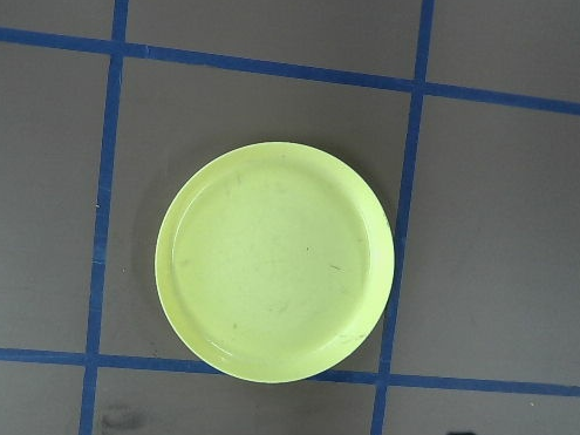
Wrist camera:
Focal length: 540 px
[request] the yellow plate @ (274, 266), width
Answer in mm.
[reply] 186 mm or so.
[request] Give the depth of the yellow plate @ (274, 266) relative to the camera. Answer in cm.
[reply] Somewhere near 42.9 cm.
